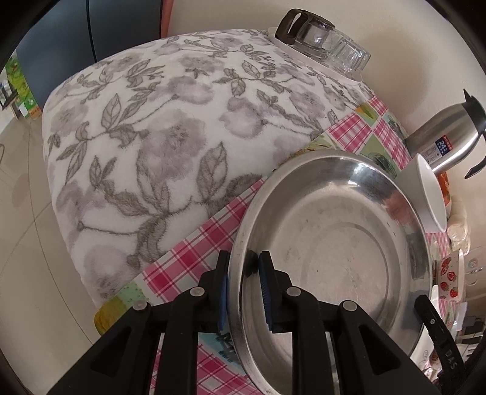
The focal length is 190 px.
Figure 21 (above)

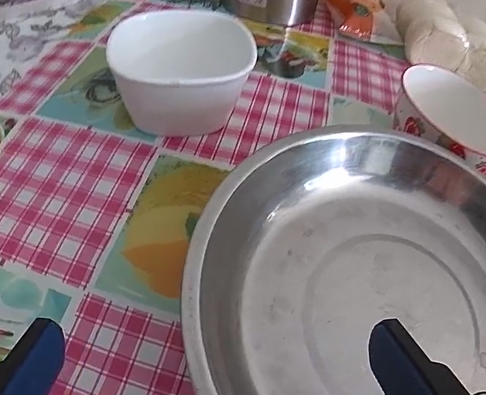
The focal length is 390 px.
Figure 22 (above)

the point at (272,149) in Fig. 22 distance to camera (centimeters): 20.9
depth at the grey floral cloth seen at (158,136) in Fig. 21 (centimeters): 14.8
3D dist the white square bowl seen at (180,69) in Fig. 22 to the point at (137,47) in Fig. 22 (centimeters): 4.8
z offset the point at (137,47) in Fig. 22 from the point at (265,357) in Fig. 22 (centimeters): 12.9
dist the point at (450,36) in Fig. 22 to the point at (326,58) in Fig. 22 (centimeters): 15.7
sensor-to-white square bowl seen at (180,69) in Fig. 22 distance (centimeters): 33.3
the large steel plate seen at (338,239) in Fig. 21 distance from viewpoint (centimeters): 14.7
